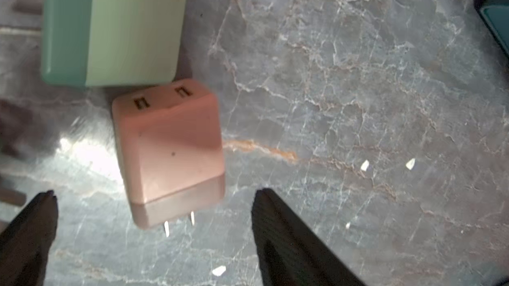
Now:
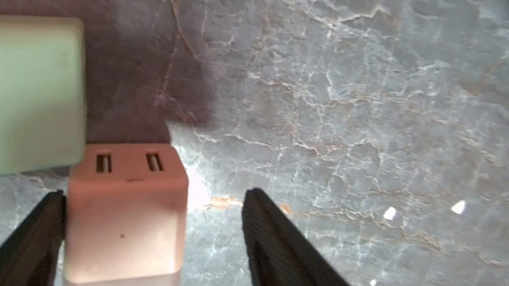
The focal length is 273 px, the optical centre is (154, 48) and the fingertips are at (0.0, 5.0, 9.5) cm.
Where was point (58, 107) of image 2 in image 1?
[166, 31]
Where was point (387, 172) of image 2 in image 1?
[366, 130]
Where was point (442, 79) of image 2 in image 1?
[408, 57]
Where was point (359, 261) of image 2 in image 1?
[340, 205]
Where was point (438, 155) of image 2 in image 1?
[401, 119]
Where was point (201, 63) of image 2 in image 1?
[247, 22]
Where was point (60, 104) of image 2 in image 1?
[168, 28]
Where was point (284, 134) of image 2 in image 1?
[299, 90]
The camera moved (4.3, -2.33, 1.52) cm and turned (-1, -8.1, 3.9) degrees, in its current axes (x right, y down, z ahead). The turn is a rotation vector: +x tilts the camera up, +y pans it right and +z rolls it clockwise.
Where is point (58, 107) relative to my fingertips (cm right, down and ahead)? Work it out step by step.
In image 1: (166, 31)
Lens distortion: small
With the camera's turn undone = (166, 31) rotated by (1, 8.1, -3.9) degrees = (204, 24)
Disparity in x = 204 - 58 = 146 px
Pixels from centre = 204 - 154 = 50 px
Depth = (focal length * move right - pixels from centre * move ahead) / disparity = (273 * 4.3 - 50 * 1.52) / 146 = (1173.9 - 76) / 146 = 1097.9 / 146 = 7.5 cm
Right of the camera = (x - centre x) * depth / focal length = (58 - 154) * 7.5 / 273 = -2.6 cm
Down from the camera = (y - centre y) * depth / focal length = (107 - 48) * 7.5 / 273 = 1.6 cm
Offset = (right, down, depth) - fingertips = (-2.6, 1.6, 7.5) - (0.0, 5.0, 9.5) = (-2.6, -3.4, -2.0) cm
Between the fingers? no
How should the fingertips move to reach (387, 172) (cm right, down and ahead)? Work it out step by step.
In image 1: (366, 130)
Lens distortion: small
With the camera's turn undone = (366, 130) rotated by (1, 8.1, -3.9) degrees = (441, 118)
Disparity in x = 441 - 387 = 54 px
Pixels from centre = 441 - 154 = 287 px
Depth = (focal length * move right - pixels from centre * move ahead) / disparity = (273 * 4.3 - 287 * 1.52) / 54 = (1173.9 - 436.24) / 54 = 737.66 / 54 = 13.7 cm
Right of the camera ~ 11.8 cm
Down from the camera ~ 5.8 cm
Offset = (right, down, depth) - fingertips = (11.8, 5.8, 13.7) - (0.0, 5.0, 9.5) = (11.8, 0.8, 4.2) cm
Between the fingers? no
